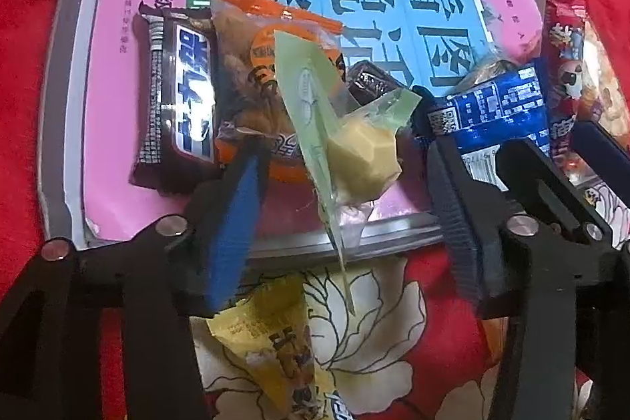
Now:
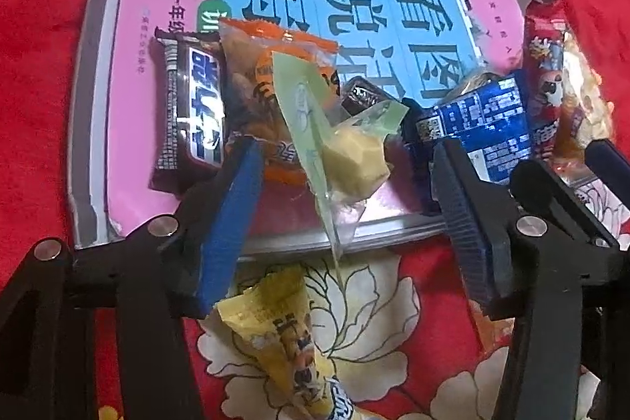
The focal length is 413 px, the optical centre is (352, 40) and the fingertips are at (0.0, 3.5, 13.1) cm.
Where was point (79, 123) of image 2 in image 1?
[53, 109]
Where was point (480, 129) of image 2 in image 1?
[498, 123]
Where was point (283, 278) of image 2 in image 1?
[279, 288]
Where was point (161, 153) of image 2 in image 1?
[143, 144]
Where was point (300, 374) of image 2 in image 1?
[299, 393]
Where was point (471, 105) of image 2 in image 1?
[489, 95]
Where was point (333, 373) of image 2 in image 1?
[334, 388]
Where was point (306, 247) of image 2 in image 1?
[306, 251]
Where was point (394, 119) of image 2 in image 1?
[405, 110]
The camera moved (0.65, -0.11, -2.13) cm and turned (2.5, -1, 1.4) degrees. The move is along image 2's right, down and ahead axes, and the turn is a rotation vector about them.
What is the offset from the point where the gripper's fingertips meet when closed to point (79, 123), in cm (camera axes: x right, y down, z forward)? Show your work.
Same point in image 1: (53, 109)
Lens distortion: too large to triangulate
Depth ≈ 14.5 cm
Right of the camera ≈ -11.6 cm
Down from the camera ≈ 3.6 cm
Offset = (right, down, depth) − fingertips = (-11.6, 3.6, 14.5) − (0.0, 3.5, 13.1) = (-11.6, 0.1, 1.4) cm
Between the fingers? no
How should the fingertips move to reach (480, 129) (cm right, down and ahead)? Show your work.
Same point in image 1: (498, 123)
Lens distortion: too large to triangulate
Depth ≈ 19.1 cm
Right of the camera ≈ 6.2 cm
Down from the camera ≈ 4.4 cm
Offset = (right, down, depth) − fingertips = (6.2, 4.4, 19.1) − (0.0, 3.5, 13.1) = (6.2, 0.9, 6.0) cm
Between the fingers? no
